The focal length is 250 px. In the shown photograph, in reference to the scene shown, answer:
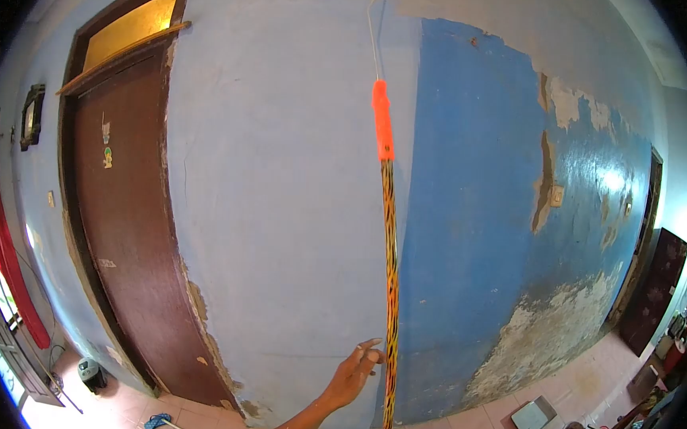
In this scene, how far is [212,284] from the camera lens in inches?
27.59

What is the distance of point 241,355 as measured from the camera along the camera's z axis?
790mm

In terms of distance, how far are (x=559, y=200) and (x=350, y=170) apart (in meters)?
0.818

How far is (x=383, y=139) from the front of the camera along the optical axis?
0.422 metres

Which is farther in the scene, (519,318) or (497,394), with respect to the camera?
(497,394)

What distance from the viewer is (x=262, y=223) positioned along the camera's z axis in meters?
0.660

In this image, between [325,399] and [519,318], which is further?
[519,318]

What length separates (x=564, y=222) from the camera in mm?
702

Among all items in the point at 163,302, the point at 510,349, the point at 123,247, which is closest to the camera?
the point at 123,247

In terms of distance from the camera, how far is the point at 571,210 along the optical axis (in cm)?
68.9

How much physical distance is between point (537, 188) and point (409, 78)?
576 millimetres

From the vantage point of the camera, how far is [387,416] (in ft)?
1.214

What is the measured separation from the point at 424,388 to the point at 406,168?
3.438 ft

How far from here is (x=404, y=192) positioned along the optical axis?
2.119 ft

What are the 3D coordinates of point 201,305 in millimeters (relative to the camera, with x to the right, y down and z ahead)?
(-506, 322, 722)

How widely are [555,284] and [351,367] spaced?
1.082 meters

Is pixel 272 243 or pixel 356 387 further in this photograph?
pixel 272 243

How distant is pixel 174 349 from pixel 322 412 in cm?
112.8

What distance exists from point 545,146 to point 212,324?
4.484 feet

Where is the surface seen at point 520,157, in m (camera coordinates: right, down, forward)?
(0.577, -0.189, 0.631)

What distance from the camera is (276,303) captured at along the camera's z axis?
28.48 inches

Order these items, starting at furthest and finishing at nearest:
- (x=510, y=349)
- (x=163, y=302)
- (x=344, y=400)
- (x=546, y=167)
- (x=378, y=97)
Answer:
1. (x=510, y=349)
2. (x=163, y=302)
3. (x=546, y=167)
4. (x=378, y=97)
5. (x=344, y=400)

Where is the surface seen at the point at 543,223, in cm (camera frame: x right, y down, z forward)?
(75.4, 2.8, 69.6)
